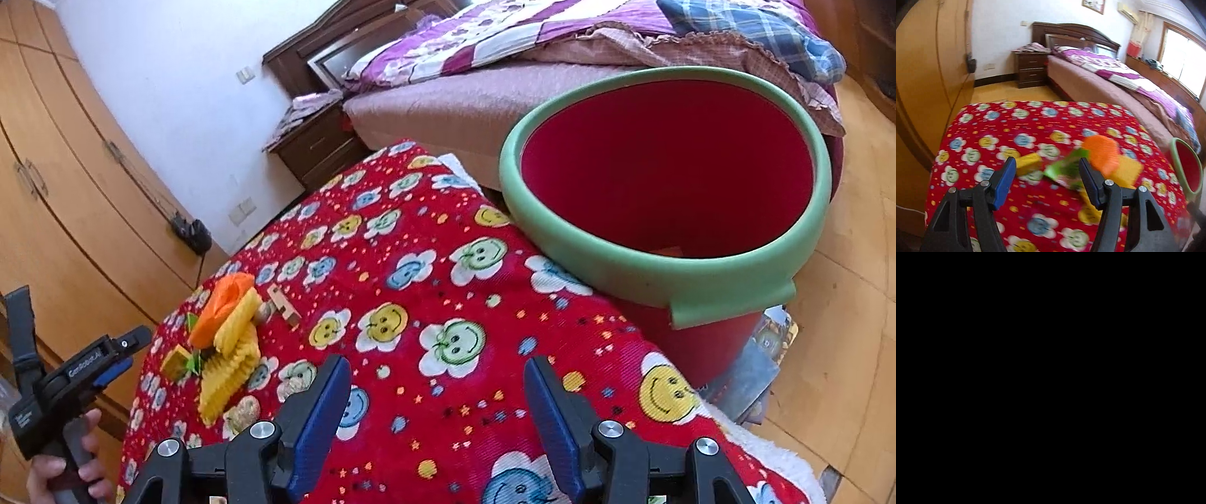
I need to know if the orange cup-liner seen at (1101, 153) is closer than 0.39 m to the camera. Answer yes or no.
yes
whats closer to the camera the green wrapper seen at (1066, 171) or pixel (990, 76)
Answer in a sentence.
Between the green wrapper seen at (1066, 171) and pixel (990, 76), the one closer to the camera is the green wrapper seen at (1066, 171).
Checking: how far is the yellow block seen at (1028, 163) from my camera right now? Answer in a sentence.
In this image, the depth of the yellow block seen at (1028, 163) is roughly 0.166 m.
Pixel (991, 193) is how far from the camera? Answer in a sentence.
Pixel (991, 193) sits 0.063 m from the camera.
